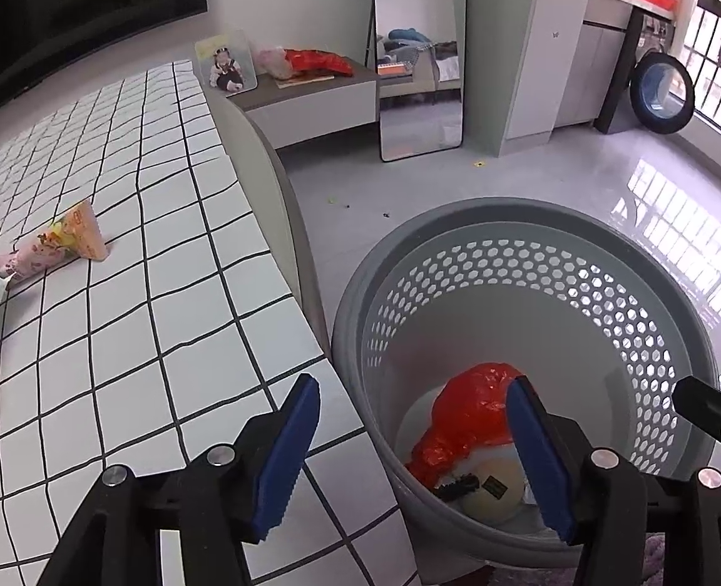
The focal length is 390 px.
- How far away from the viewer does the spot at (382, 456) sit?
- About 16.7 centimeters
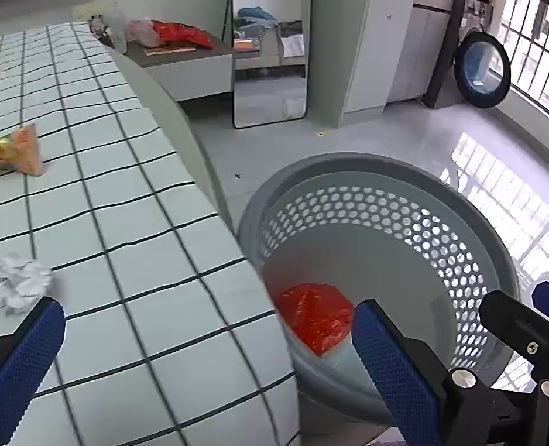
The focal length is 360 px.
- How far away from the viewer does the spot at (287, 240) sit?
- About 38.0 centimeters
